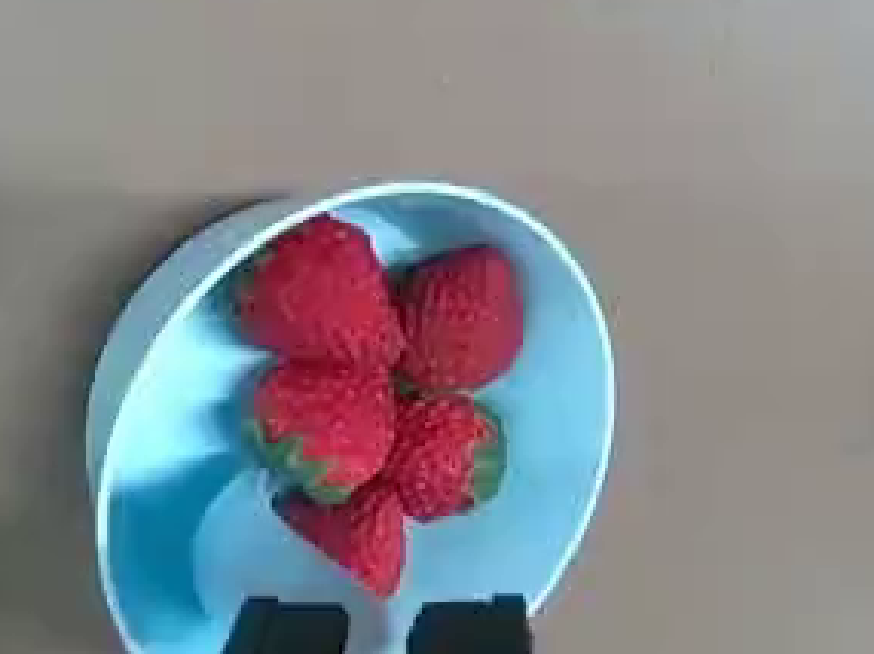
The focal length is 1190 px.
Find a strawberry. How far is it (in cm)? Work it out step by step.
Location: (310, 294)
Edges: (242, 328), (385, 280)
Size in pixels = sqrt((385 - 242)**2 + (328 - 280)**2) = 151 px
Physical size ~ 3.0 cm
Depth = focal length * physical size / size in pixels = 1190 * 3.0 / 151 = 23.6 cm
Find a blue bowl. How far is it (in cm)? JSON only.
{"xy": [181, 453], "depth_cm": 24.8}
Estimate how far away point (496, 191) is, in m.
0.302
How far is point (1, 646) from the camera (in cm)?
25.0
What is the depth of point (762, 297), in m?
0.371
